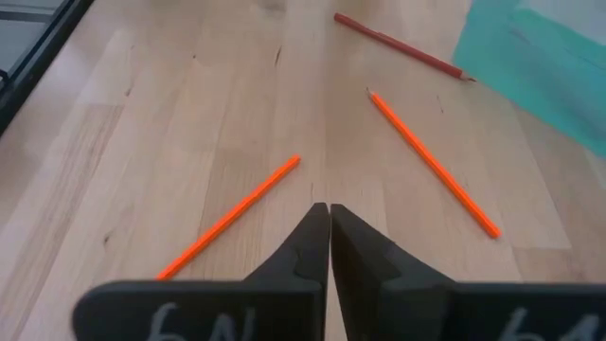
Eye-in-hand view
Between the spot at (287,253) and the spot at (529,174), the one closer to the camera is the spot at (287,253).
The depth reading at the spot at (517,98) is 12.0 in.
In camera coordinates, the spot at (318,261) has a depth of 2.6 in.
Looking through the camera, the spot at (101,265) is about 8.4 in away.
